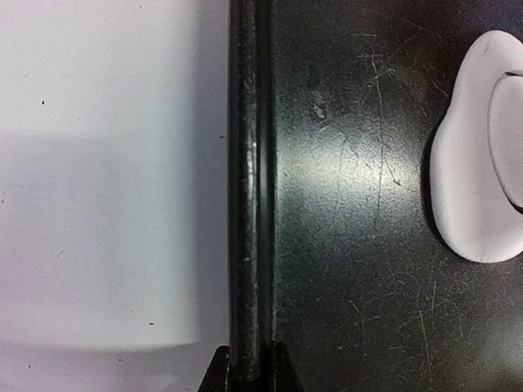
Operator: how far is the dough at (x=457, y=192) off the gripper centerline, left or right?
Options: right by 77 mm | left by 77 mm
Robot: right by 77 mm
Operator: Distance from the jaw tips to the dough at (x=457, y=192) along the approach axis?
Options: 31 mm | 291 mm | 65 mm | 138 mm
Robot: 31 mm
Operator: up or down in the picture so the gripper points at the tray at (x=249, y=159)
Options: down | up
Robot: up
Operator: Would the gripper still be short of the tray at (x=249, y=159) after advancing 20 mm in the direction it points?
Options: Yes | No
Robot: No
